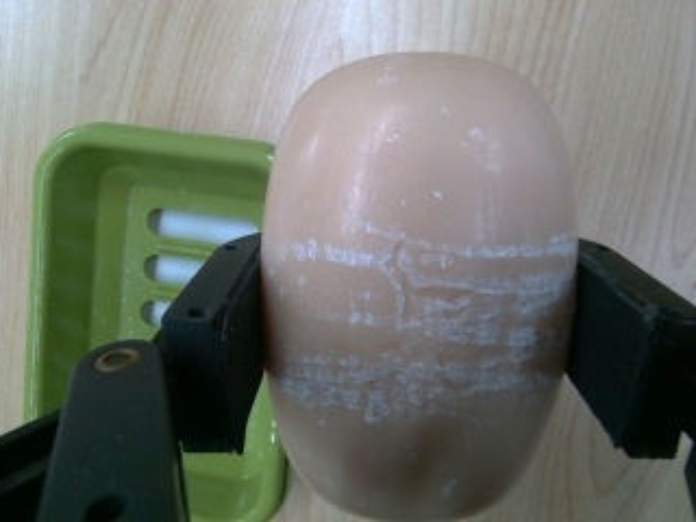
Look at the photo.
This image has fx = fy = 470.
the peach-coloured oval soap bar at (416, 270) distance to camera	6.8 cm
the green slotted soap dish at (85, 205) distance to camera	17.2 cm
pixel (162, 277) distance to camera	18.0 cm
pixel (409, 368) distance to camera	7.2 cm
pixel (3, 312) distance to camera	20.4 cm
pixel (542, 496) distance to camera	17.5 cm
